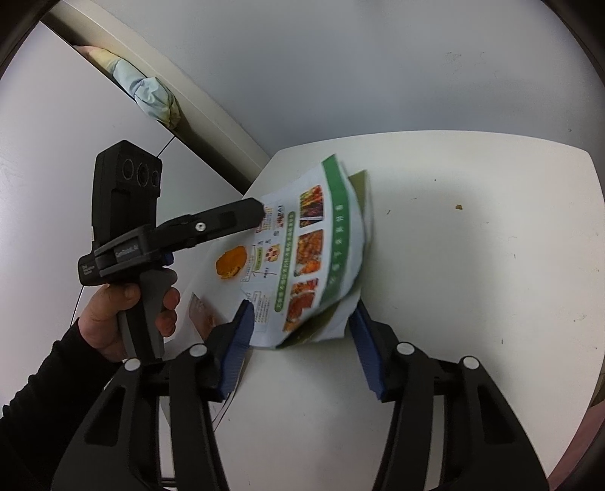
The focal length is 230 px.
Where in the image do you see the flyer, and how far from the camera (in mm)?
[310,257], 176 mm

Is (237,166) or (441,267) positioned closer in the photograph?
(441,267)

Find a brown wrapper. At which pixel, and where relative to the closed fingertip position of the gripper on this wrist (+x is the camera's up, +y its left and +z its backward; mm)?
(200, 313), offset (-33, 112, -104)

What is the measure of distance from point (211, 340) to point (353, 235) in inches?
4.61

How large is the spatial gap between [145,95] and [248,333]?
15.71 inches

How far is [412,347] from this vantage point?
75 mm

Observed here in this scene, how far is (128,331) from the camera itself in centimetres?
13.4

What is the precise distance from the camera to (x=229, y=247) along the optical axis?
0.866ft

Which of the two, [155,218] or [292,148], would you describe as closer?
[155,218]

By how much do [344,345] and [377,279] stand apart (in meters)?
0.046

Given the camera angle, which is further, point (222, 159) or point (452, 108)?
point (222, 159)

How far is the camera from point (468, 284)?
0.337 ft

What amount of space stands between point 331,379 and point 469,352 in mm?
82

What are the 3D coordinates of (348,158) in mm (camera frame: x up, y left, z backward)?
(94, -49, -218)

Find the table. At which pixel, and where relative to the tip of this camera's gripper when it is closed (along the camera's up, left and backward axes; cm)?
(472,264), offset (2.9, -9.8, 2.3)

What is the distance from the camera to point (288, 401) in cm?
13.0

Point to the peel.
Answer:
[230,260]

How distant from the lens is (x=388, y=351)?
78 mm

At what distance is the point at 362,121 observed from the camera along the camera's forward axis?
0.769 feet

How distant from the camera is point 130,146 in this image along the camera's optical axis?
0.135 metres

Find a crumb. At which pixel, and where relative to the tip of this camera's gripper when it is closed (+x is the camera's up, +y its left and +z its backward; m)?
(459, 207), offset (0.066, -0.105, 0.003)

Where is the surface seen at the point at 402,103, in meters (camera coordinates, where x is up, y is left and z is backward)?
(0.150, -0.104, -0.182)
